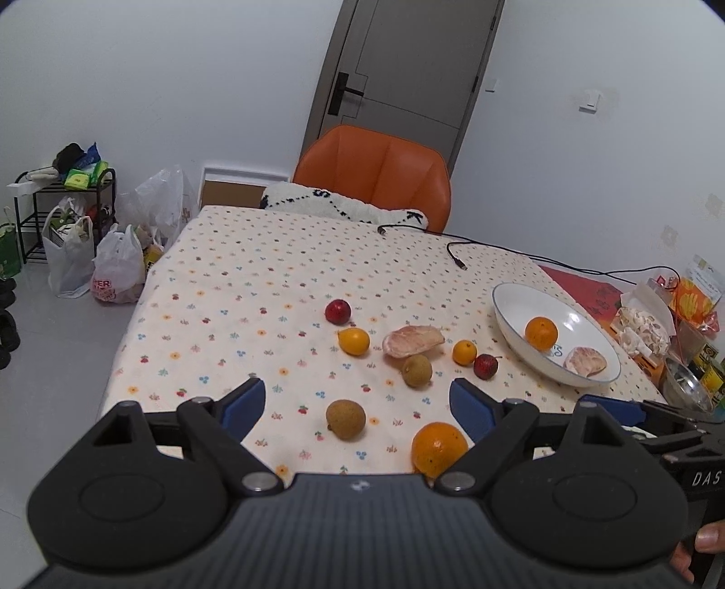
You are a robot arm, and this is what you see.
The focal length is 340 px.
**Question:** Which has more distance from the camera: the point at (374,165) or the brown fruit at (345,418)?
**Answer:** point at (374,165)

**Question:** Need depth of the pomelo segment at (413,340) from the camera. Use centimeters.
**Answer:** 30.3

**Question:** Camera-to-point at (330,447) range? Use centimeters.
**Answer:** 21.5

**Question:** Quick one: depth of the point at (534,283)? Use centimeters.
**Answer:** 61.7

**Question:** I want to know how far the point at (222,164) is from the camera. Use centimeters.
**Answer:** 156.0

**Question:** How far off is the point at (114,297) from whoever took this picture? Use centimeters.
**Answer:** 119.4

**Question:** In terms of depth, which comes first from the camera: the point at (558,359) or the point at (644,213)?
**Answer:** point at (558,359)

